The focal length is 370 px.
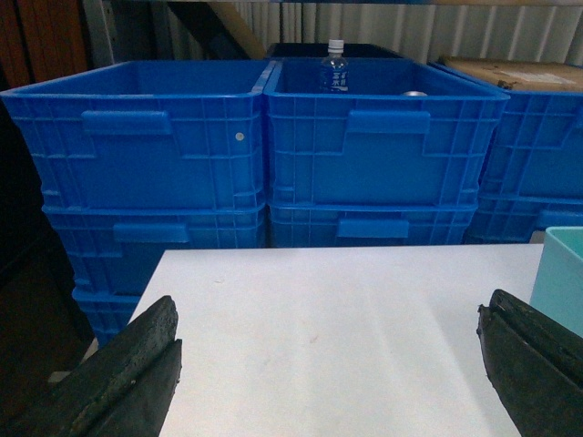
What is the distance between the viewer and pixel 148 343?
0.085 meters

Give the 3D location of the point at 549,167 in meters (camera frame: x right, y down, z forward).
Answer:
(0.381, -0.091, 0.551)

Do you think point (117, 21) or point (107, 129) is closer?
point (107, 129)

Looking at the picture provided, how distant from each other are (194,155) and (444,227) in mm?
380

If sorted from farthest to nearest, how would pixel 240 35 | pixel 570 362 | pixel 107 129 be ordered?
pixel 240 35
pixel 107 129
pixel 570 362

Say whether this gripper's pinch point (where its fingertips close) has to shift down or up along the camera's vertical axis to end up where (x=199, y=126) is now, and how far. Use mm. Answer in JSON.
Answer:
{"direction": "up", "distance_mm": 148}

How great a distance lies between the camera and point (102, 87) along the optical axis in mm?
628

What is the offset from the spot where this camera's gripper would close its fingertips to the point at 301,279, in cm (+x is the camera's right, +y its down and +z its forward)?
(-0.3, 4.5, 37.9)

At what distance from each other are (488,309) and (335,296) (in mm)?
360

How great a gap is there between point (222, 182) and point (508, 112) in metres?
0.413

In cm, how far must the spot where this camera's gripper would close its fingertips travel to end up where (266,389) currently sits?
27.2

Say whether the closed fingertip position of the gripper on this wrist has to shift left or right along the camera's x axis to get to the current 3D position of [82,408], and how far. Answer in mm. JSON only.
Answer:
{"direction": "left", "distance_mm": 48}

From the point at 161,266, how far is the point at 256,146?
20.6 centimetres

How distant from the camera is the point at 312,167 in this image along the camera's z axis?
1.678 ft

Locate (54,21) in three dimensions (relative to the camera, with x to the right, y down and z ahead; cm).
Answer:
(-49.5, -42.0, 74.9)

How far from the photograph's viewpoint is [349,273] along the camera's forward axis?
0.489 m

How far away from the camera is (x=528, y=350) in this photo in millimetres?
79

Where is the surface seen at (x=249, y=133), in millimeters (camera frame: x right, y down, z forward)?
(-61, -119, 466)

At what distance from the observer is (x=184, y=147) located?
46.9cm

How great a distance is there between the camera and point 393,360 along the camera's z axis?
14.39 inches

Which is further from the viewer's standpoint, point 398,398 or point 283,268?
point 283,268

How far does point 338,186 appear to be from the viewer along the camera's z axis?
0.528 meters

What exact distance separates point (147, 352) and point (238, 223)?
0.449m

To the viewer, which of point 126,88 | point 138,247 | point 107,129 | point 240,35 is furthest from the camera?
point 240,35

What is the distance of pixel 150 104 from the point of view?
44.0cm

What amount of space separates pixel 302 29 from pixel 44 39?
131.9 cm
